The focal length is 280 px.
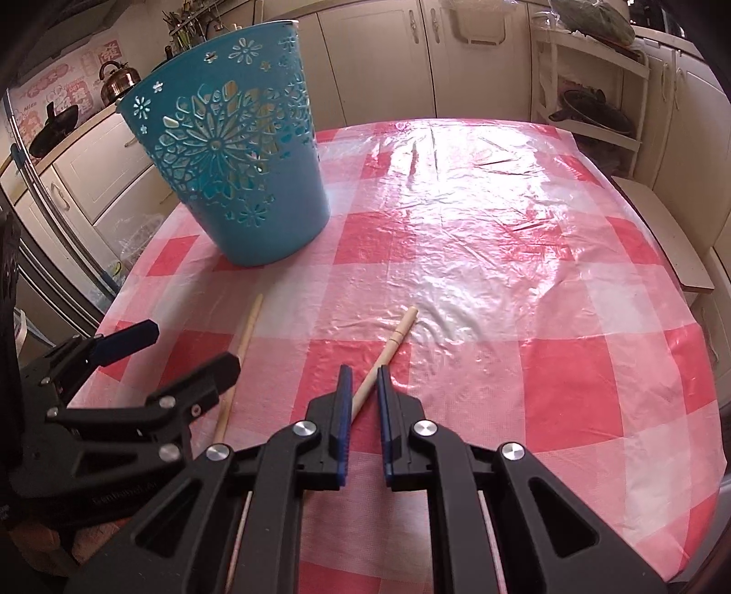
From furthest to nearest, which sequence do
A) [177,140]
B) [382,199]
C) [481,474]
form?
[382,199]
[177,140]
[481,474]

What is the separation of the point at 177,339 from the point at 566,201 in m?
0.327

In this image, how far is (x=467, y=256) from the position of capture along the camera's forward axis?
167 millimetres

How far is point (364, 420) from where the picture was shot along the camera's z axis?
12.0 cm

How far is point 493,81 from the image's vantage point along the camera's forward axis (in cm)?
67.1

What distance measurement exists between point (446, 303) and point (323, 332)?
69mm

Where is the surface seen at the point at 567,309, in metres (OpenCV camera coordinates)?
(0.112, 0.002, 0.127)

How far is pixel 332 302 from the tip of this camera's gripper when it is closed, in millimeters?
57

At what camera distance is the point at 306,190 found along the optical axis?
0.177m

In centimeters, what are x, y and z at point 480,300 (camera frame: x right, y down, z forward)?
(6.3, -0.3, 14.5)

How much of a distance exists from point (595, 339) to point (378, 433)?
0.122m

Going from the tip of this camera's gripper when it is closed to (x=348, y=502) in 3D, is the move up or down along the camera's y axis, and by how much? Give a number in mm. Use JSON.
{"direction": "down", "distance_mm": 46}

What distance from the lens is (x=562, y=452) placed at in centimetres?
8.6

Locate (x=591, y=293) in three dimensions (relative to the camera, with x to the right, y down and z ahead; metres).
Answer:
(0.135, -0.007, 0.128)

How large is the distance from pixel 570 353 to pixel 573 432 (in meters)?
0.041

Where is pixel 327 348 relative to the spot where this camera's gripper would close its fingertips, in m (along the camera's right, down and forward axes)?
(-0.021, -0.014, 0.018)

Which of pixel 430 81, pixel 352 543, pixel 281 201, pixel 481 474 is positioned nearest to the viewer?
pixel 481 474

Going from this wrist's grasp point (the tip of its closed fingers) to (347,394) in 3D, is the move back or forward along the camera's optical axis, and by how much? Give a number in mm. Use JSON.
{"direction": "back", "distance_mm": 29}

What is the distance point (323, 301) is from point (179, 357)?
11.1cm

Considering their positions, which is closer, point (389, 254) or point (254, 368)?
point (254, 368)

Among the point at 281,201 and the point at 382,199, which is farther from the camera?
the point at 382,199

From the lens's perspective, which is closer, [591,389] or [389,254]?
[591,389]

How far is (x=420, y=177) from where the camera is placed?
0.756ft

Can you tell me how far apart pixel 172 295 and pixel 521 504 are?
26.4 centimetres

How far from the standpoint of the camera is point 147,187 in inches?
33.49

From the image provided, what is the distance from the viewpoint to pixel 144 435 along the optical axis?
0.066 metres

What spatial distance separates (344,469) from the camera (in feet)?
0.222
